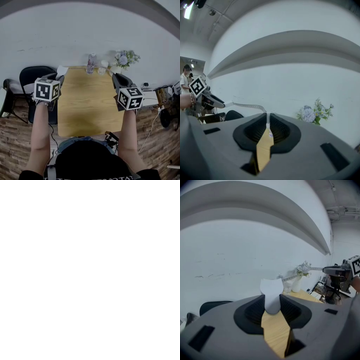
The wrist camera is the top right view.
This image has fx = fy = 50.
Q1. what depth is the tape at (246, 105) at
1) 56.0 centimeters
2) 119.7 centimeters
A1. 1

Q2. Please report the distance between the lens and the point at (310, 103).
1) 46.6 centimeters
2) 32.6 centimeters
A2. 2

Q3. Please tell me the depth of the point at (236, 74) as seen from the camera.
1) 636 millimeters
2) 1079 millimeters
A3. 1

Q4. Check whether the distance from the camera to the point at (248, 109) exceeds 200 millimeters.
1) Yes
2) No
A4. 1

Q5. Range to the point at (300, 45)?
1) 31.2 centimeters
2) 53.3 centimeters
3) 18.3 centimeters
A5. 1

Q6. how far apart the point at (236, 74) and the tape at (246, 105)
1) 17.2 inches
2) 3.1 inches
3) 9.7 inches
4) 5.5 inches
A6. 1

